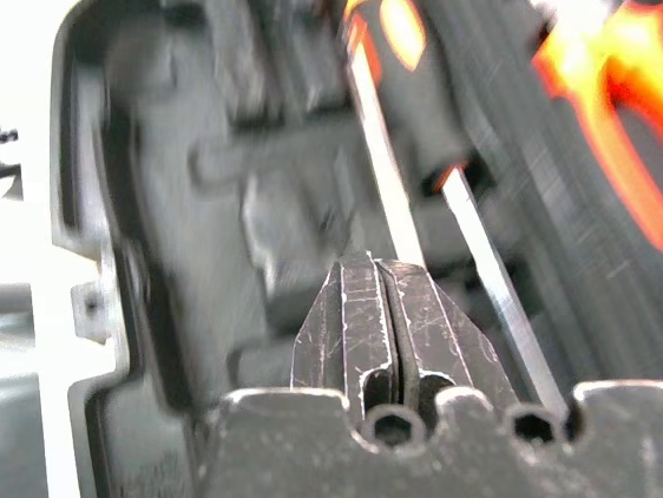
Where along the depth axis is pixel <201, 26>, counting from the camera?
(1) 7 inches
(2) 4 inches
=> (1)
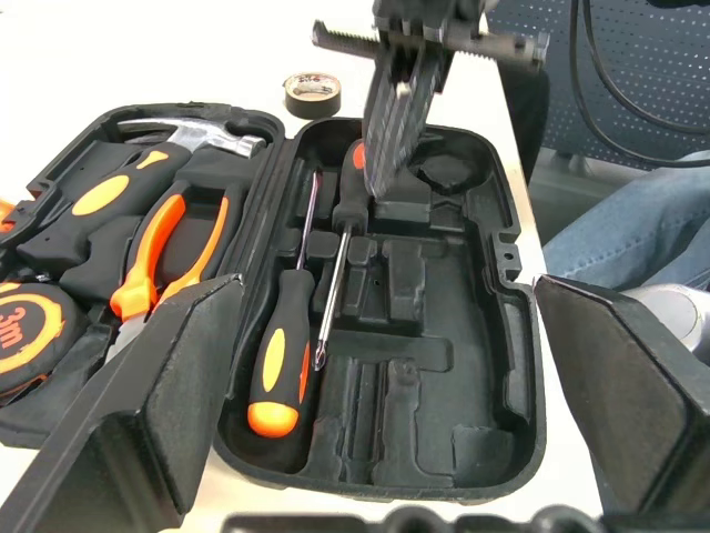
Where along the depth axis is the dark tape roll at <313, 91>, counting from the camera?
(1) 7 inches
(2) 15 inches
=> (2)
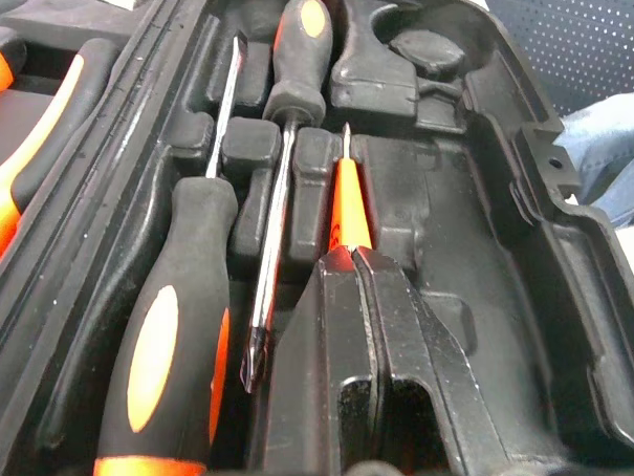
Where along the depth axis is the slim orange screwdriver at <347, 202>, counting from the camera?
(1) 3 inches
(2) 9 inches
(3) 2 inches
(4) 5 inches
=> (4)
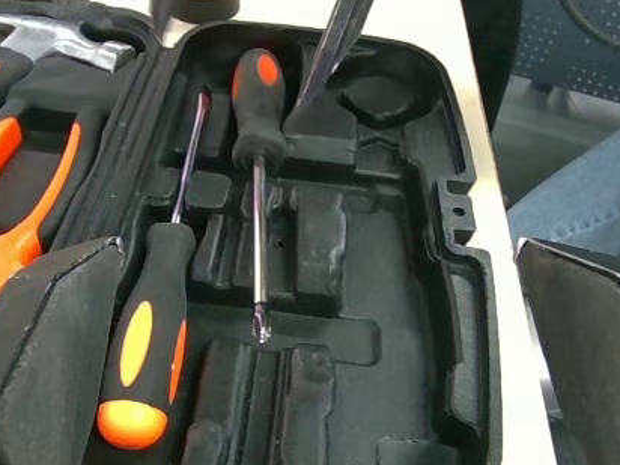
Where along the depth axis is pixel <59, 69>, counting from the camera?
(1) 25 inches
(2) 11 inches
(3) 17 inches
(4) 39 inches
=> (2)
